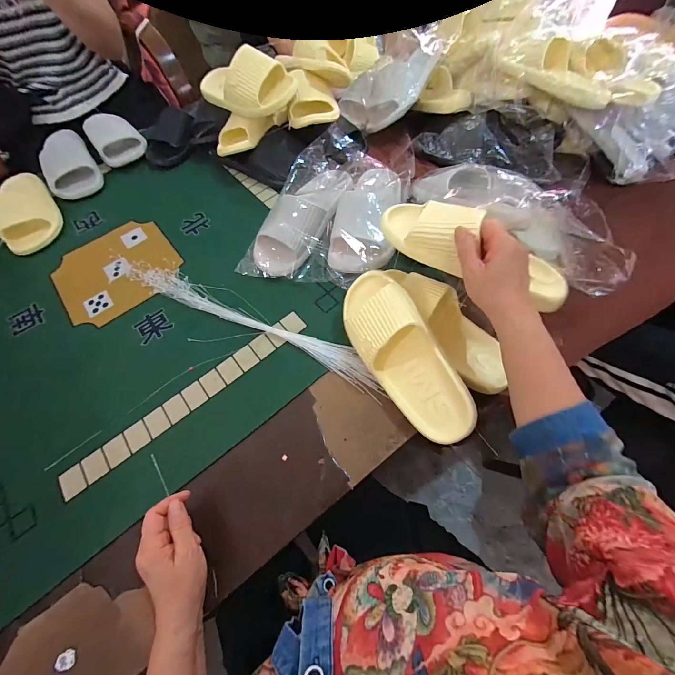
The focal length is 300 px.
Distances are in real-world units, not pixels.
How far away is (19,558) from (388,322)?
541 millimetres

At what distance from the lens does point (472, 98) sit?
2.097 ft

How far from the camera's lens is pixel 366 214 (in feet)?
1.709

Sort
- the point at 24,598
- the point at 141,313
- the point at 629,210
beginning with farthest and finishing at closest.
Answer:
the point at 629,210 > the point at 141,313 > the point at 24,598

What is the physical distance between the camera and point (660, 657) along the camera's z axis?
0.140 meters

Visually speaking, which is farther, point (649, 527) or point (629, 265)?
point (629, 265)

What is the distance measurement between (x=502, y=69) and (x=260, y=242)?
1.804 feet

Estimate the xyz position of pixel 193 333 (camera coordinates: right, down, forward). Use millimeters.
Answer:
(-242, -7, 508)

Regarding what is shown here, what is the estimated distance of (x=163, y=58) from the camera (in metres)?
0.975

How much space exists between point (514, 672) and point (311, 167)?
73.3 centimetres

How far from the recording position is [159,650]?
285 millimetres

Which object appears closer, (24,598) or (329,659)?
(329,659)

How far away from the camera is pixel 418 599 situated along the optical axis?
20.0cm

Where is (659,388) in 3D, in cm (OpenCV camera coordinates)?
(50.4, 8.0, 47.3)

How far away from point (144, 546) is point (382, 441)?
286mm

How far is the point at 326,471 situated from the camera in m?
0.392

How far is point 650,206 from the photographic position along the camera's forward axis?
617 millimetres

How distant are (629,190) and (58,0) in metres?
1.334

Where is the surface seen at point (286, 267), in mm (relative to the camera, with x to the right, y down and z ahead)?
(-89, -121, 525)

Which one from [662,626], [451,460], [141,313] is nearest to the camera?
[662,626]

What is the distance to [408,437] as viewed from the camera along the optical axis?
403 millimetres

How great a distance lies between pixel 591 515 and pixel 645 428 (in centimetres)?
40.4

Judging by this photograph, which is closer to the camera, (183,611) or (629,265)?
(183,611)
